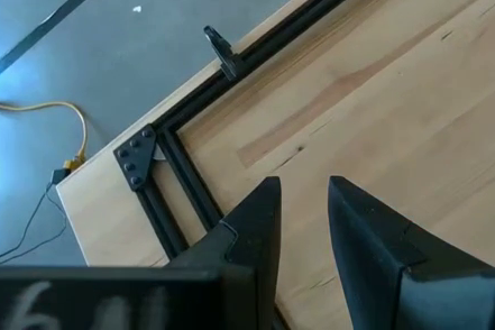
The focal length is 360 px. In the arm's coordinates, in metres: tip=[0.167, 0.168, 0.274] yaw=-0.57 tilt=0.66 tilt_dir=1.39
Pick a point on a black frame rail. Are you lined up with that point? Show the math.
Black frame rail: pixel (156, 138)
Going straight down, the gripper lands at: (365, 217)
Offset right in the picture ~ -0.239 m
Offset up in the picture ~ 0.094 m
Picture right, in the arm's axes = (cos(yaw), sin(yaw)) = (cos(-0.57), sin(-0.57)) = (0.842, -0.540)
Picture up, in the arm's axes = (-sin(yaw), cos(yaw)) = (0.540, 0.842)
Move = offset right * picture right + offset up * picture up = -0.239 * (0.842, -0.540) + 0.094 * (0.540, 0.842) = (-0.150, 0.208) m
New position = tip + move = (0.167, 0.168) + (-0.150, 0.208) = (0.017, 0.376) m
Length of the move = sqrt((-0.150)**2 + 0.208**2) = 0.256 m
Lined up (within 0.02 m)? 0.256 >= 0.02, so no
